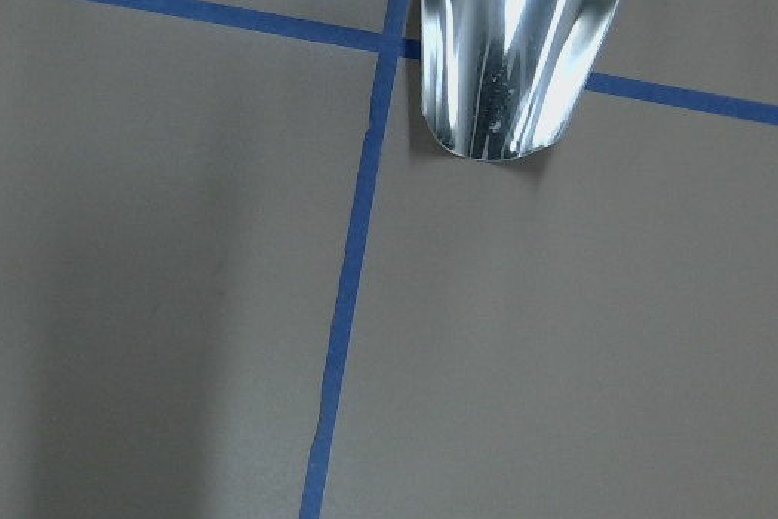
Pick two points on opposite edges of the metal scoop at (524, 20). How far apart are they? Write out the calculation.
Real size ≈ 8.8 cm
Edge pixels: (421, 20), (612, 20)
Apparent size = 612 − 421 = 191 px
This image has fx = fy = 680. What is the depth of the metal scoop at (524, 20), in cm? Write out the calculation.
Depth = focal length × real size / apparent size = 680 × 8.8 / 191 = 31.3 cm
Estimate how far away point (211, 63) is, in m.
0.34
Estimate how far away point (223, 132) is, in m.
0.34
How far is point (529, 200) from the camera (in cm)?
34.8
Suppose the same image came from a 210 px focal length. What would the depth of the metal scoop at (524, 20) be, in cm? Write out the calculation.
Depth = focal length × real size / apparent size = 210 × 8.8 / 191 = 9.7 cm
